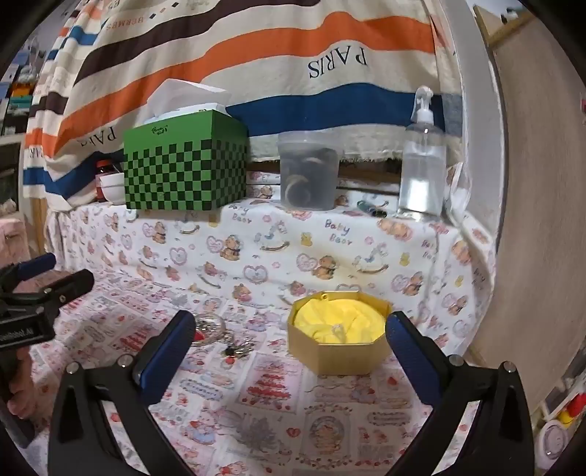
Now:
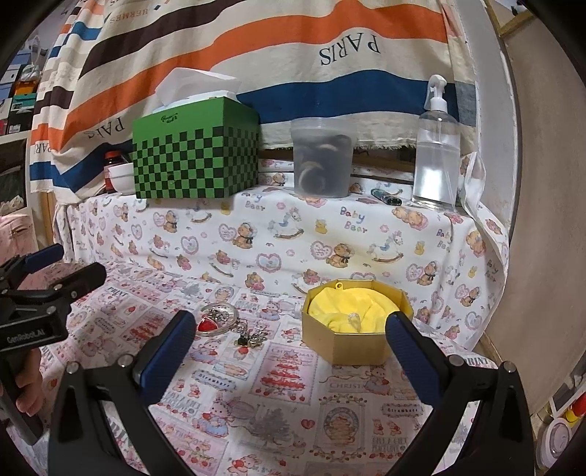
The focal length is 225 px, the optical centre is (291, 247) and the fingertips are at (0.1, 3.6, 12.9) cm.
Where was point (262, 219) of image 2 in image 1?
[249, 232]
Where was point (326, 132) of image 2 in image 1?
[312, 145]
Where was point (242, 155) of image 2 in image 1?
[230, 167]
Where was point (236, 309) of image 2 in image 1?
[223, 320]
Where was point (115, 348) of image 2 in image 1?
[105, 356]
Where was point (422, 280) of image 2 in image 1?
[408, 290]
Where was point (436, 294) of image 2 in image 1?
[422, 304]
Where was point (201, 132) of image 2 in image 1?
[190, 145]
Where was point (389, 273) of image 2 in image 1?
[374, 284]
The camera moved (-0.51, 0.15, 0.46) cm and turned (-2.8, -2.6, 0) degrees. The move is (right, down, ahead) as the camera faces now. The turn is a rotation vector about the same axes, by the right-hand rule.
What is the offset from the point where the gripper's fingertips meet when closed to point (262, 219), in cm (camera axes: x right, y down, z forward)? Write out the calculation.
Match in image 1: (249, 232)
Lens distortion: small
Without the rotation = (249, 232) rotated by (2.8, 2.6, 0) degrees = (259, 221)
Parallax in x = 259 − 262 = -3 px, too small to triangulate
Depth by eye ≈ 29.2 cm
Right of the camera = (x − centre x) × depth / focal length = (262 − 291) × 29.2 / 225 = -3.8 cm
Down from the camera = (y − centre y) × depth / focal length = (219 − 247) × 29.2 / 225 = -3.6 cm
Offset = (right, down, depth) − fingertips = (-3.8, -3.6, 29.2) − (0.1, 3.6, 12.9) = (-3.9, -7.2, 16.3) cm
Would the fingertips close on that exact spot? no
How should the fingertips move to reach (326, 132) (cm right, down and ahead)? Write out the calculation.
Match in image 1: (312, 145)
Lens distortion: too large to triangulate
Depth by eye ≈ 24.6 cm
Right of the camera ≈ 4.2 cm
Down from the camera ≈ -14.0 cm
Offset = (right, down, depth) − fingertips = (4.2, -14.0, 24.6) − (0.1, 3.6, 12.9) = (4.1, -17.6, 11.7) cm
Would the fingertips close on that exact spot? no
